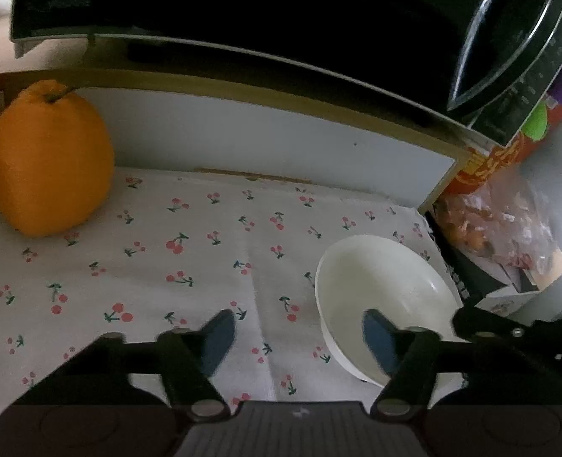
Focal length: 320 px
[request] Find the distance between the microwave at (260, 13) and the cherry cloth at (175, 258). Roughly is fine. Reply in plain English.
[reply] Looks like 167 mm.
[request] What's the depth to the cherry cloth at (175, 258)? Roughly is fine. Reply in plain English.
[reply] Close to 203 mm.
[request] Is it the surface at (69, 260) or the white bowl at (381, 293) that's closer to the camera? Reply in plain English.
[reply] The surface at (69, 260) is in front.
